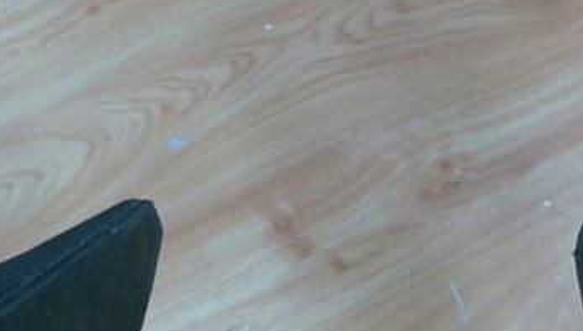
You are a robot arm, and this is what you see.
viewer distance to the surface at <63, 197>	412 millimetres
estimated 3D distance, the surface at <214, 321> to the surface at <46, 217>	109 millimetres
sensor-to-surface at <368, 241> distance	388 millimetres
the surface at <368, 251> / the surface at <368, 241> distance	5 millimetres
the surface at <217, 66> observed depth	415 millimetres
